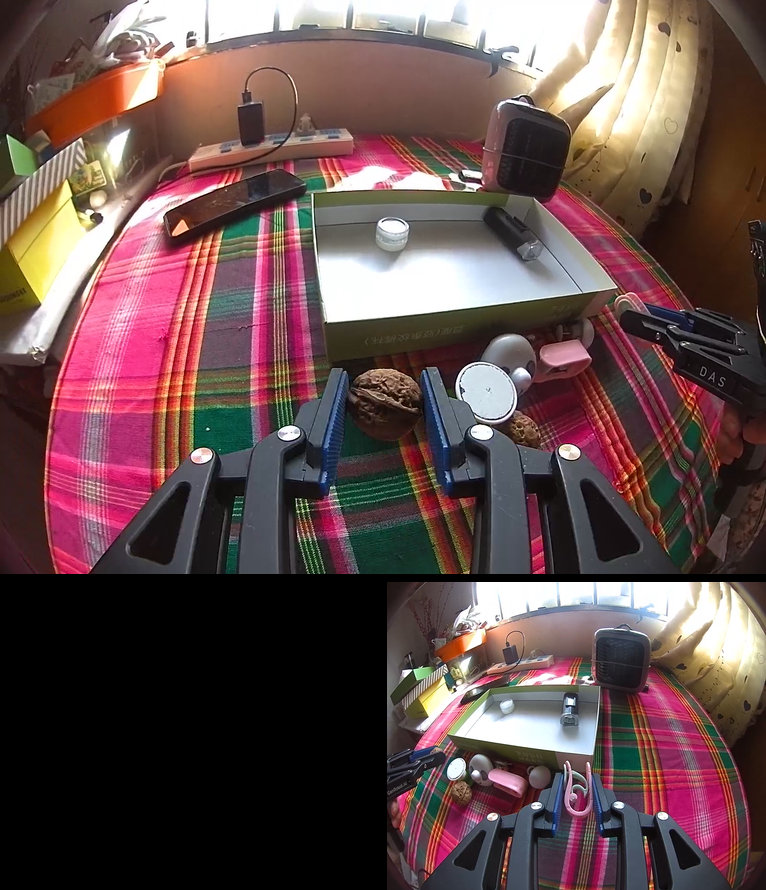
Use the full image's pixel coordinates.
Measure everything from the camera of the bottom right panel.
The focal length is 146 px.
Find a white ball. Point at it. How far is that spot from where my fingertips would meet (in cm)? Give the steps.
Where the fingertips would meet: pixel (576, 781), depth: about 12.9 cm
White ball: pixel (540, 776), depth: about 14.4 cm
Forward = object depth - fingertip depth = 14.4 - 12.9 = 1.5 cm
Right of the fingertips: about -3.7 cm
Down from the fingertips: about 0.0 cm
Total distance = sqrt(forward^2 + right^2 + down^2) = sqrt(1.5^2 + (-3.7)^2 + 0.0^2) = 4.0 cm
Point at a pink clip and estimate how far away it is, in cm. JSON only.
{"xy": [509, 782], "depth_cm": 13.9}
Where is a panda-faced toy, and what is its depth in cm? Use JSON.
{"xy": [482, 771], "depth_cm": 14.9}
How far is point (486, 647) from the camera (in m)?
0.511
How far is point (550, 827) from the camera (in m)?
0.066
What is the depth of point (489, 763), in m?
0.153
